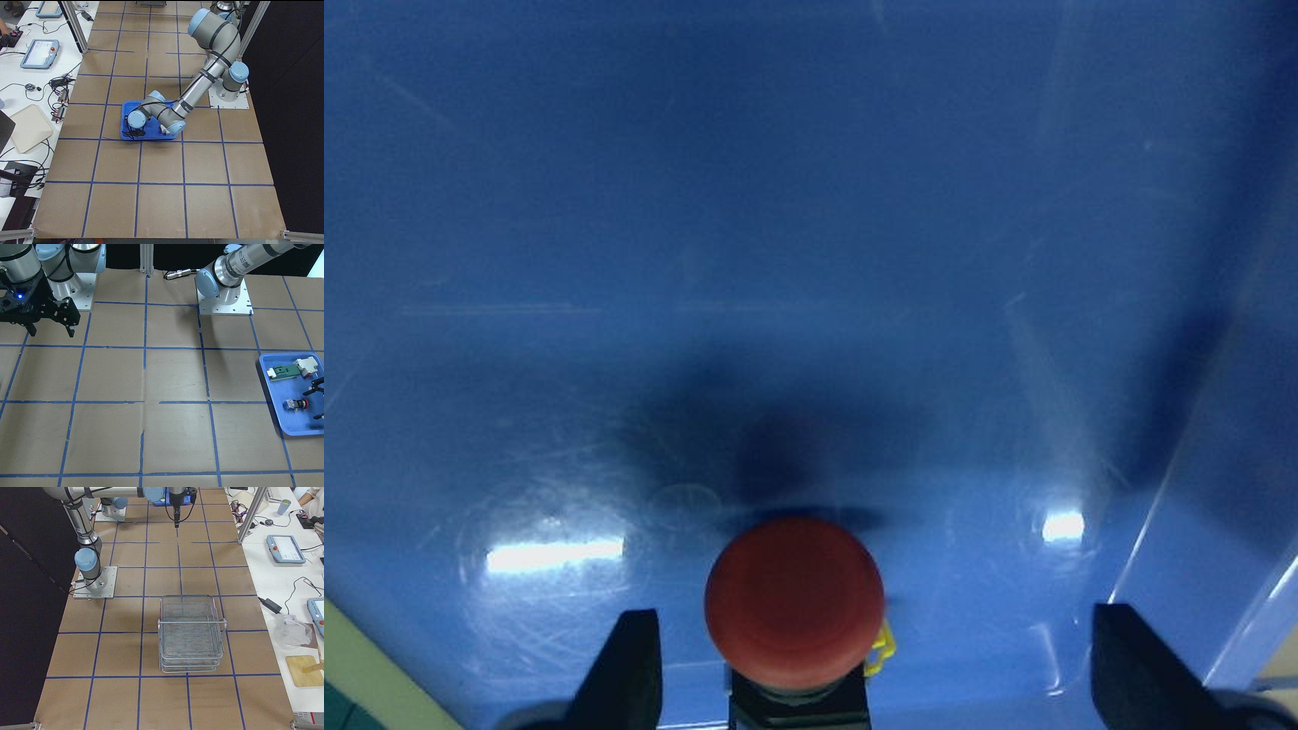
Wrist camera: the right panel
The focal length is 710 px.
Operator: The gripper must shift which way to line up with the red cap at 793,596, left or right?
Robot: left
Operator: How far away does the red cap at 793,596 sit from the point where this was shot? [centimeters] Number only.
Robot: 14.9
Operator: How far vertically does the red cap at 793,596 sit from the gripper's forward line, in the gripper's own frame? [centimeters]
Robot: up 1.0
